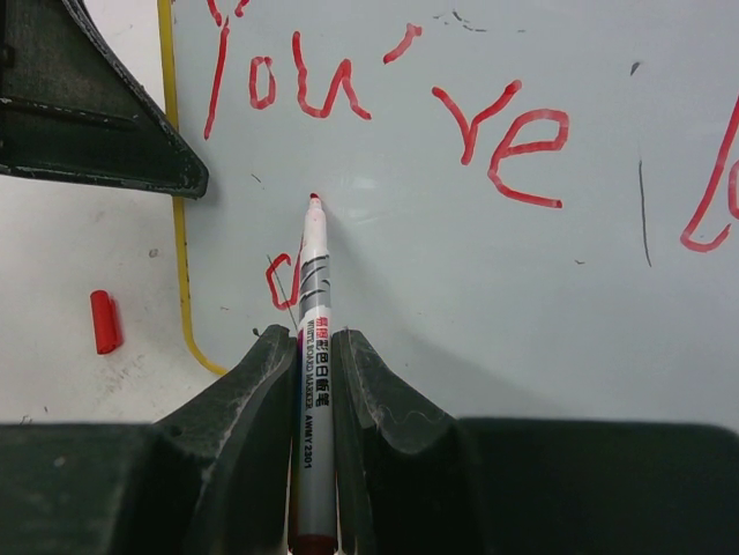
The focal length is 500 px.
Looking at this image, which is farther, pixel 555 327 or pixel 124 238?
pixel 124 238

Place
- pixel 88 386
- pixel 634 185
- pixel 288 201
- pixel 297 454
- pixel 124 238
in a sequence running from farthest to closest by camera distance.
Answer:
pixel 124 238, pixel 88 386, pixel 288 201, pixel 634 185, pixel 297 454

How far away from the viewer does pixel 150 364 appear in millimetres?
295

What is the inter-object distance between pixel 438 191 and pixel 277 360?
94 millimetres

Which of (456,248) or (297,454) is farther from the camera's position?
(456,248)

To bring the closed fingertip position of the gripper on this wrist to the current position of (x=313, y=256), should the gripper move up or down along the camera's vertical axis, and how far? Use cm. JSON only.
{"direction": "up", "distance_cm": 2.5}

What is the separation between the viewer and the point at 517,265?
0.587 ft

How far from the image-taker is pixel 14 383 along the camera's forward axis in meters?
0.300

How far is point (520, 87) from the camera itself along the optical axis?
15.3cm

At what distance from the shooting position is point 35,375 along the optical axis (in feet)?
0.986

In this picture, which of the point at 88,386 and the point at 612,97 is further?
the point at 88,386

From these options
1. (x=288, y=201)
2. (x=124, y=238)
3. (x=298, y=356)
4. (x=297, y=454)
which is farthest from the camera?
(x=124, y=238)

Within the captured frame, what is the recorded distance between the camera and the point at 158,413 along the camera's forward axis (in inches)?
11.15

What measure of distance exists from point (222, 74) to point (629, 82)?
13.5 centimetres

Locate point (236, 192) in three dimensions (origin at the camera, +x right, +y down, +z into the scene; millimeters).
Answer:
(-56, -36, 207)

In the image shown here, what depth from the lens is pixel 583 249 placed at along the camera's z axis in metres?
0.168

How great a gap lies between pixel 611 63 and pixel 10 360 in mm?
361

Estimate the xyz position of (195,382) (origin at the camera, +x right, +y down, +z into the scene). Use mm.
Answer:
(-103, 62, 288)

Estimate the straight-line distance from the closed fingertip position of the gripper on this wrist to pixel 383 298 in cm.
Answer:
6.2

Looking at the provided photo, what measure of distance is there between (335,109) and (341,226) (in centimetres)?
4.4

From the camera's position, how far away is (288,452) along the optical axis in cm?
10.3

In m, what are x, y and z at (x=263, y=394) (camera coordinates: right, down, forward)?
(-0.019, 0.021, 0.087)

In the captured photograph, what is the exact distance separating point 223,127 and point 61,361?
209mm

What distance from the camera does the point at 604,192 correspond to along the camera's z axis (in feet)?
0.520

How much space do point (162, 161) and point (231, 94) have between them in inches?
1.49

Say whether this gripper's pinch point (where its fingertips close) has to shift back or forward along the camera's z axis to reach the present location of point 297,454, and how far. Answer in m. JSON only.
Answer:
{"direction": "back", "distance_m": 0.040}

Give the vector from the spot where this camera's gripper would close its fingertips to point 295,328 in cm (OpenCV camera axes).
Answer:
(-1.8, 0.6, 8.3)
